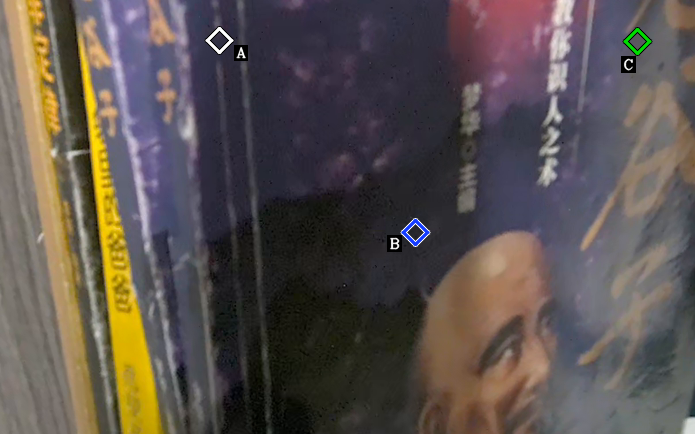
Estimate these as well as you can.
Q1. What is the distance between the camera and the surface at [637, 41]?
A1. Roughly 10.6 cm.

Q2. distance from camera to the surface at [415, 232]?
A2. Roughly 8.9 cm.

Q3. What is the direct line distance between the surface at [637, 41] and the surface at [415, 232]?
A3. Roughly 5.3 cm.

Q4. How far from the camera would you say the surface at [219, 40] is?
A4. Roughly 6.1 cm.

